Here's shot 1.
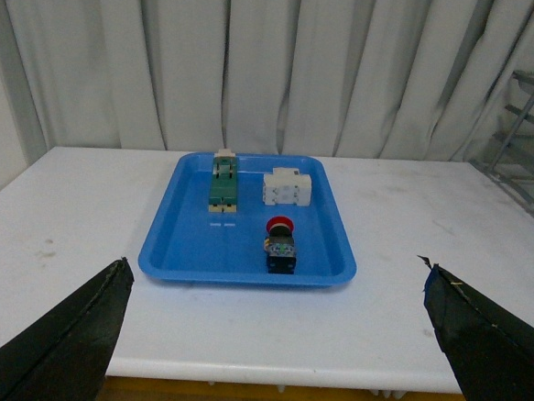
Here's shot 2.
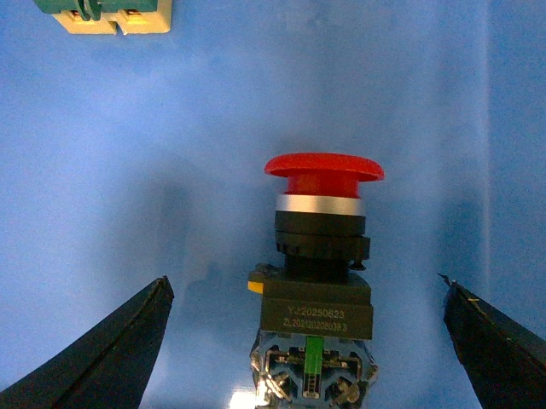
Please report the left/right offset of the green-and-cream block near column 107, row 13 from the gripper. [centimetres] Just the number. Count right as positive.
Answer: -7.1
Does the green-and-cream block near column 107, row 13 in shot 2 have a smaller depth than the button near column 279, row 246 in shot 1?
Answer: yes
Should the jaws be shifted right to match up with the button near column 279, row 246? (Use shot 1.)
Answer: yes
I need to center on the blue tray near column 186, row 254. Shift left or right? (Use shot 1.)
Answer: left
